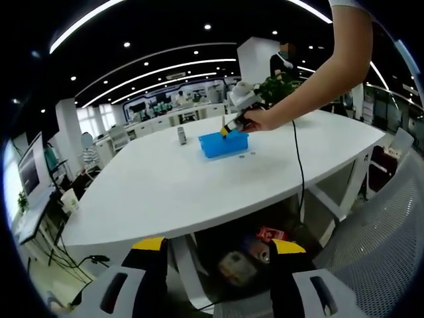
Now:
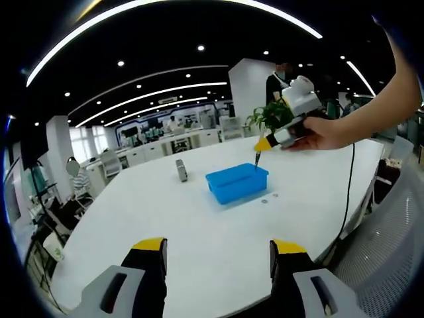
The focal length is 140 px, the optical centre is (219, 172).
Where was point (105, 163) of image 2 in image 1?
[113, 138]
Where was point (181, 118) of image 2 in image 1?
[189, 93]
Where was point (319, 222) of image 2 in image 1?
[284, 175]
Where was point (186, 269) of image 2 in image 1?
[171, 198]
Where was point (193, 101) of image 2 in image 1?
[201, 76]
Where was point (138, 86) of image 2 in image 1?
[146, 63]
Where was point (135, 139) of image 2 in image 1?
[143, 114]
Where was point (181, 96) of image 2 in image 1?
[189, 71]
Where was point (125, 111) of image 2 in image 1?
[133, 88]
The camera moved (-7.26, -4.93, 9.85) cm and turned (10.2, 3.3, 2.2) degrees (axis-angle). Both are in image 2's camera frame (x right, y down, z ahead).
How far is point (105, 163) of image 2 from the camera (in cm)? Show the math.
Same point in image 1: (113, 138)
Lens distortion: too large to triangulate
Depth: about 218.2 cm
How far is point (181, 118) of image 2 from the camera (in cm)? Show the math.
Same point in image 1: (189, 93)
Lens distortion: too large to triangulate
Depth: about 520.0 cm
